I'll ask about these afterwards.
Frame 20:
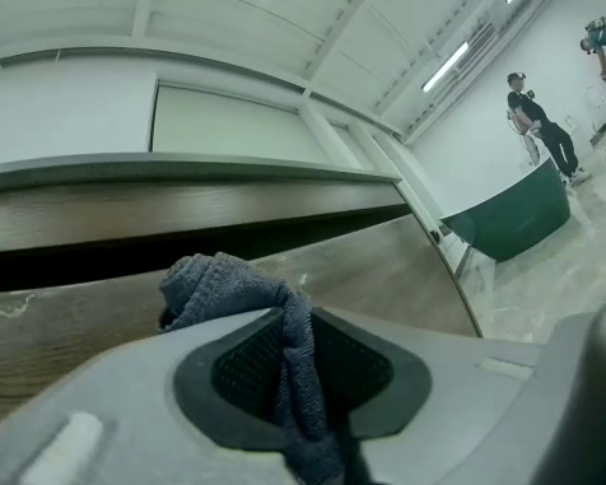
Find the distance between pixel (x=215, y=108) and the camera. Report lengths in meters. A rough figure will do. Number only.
1.2
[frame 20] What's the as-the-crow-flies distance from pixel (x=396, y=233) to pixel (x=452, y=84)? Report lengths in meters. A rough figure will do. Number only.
4.6
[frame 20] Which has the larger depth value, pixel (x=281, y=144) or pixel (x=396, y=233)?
pixel (x=281, y=144)
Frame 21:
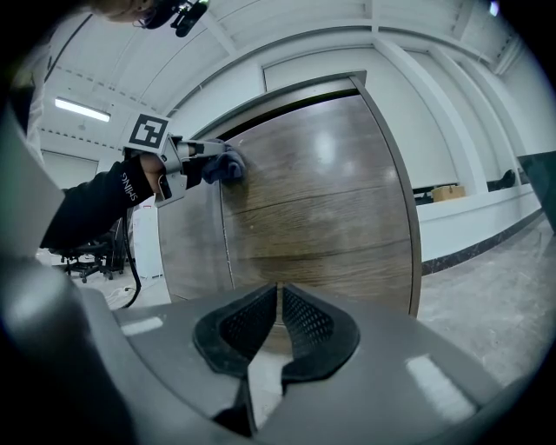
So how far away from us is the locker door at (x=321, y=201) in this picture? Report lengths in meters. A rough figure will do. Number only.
0.2
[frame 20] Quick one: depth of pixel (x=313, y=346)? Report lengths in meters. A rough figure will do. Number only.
0.1
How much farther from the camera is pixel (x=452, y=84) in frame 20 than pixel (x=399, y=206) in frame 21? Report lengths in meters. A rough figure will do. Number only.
2.2
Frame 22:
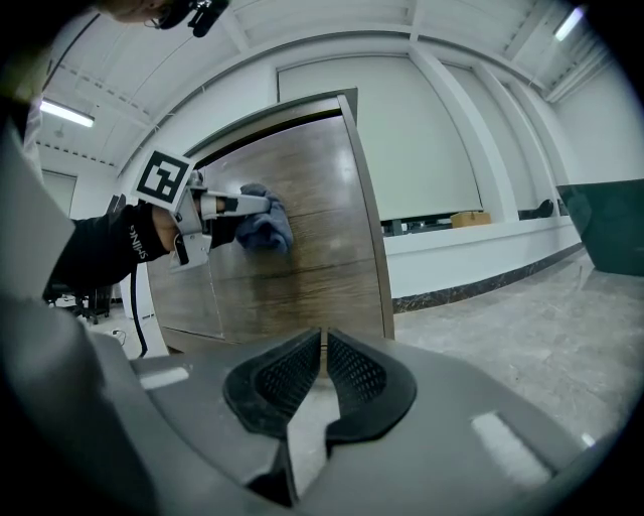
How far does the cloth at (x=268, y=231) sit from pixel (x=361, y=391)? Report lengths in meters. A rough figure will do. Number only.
0.2
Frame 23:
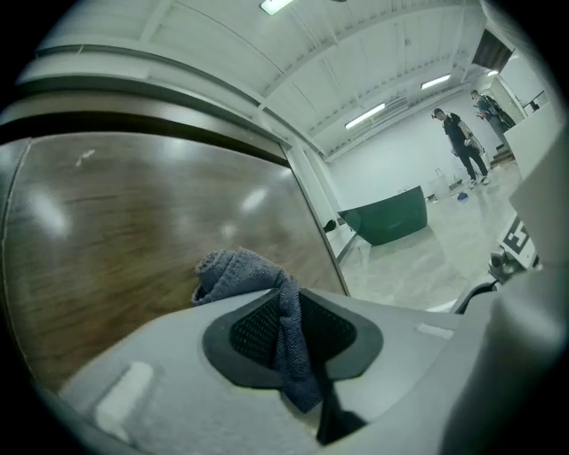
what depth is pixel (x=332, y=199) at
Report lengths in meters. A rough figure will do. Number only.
3.1
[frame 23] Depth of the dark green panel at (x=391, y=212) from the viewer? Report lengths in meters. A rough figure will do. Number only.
1.4
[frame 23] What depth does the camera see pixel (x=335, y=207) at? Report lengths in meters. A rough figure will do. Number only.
3.1
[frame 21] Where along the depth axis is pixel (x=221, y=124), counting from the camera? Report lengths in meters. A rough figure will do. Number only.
0.3
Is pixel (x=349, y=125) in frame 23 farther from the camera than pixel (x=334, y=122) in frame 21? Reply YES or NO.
YES
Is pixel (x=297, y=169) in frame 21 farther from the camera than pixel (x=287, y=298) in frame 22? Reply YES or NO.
NO
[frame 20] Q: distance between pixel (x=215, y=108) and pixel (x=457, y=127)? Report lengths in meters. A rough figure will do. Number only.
4.2
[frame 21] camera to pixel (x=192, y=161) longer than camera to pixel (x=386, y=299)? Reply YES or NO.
YES
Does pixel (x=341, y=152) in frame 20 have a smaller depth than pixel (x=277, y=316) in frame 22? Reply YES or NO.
NO
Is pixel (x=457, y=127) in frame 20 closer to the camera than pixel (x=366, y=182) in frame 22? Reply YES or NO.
NO
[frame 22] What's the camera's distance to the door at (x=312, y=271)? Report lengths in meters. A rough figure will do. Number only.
0.3
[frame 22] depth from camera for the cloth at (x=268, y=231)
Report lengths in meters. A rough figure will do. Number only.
0.2
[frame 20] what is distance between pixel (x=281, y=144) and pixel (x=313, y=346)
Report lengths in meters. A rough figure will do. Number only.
1.6
